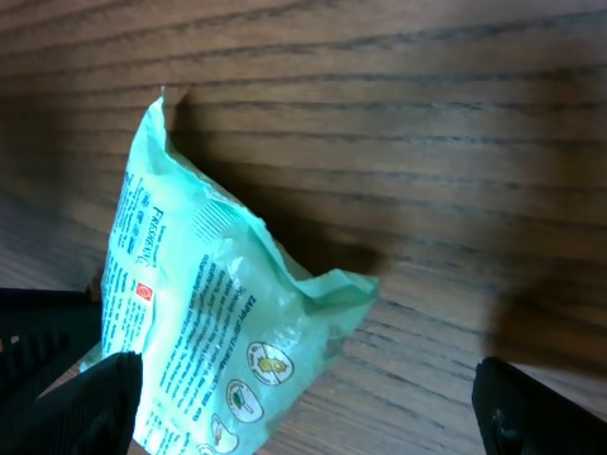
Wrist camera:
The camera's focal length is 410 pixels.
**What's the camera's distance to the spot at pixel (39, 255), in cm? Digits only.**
17.8

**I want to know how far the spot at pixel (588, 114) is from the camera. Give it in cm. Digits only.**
8.0

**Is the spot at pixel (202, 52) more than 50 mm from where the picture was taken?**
yes

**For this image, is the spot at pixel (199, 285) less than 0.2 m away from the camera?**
yes

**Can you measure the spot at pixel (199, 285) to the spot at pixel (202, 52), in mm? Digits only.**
65

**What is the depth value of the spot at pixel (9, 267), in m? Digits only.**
0.192

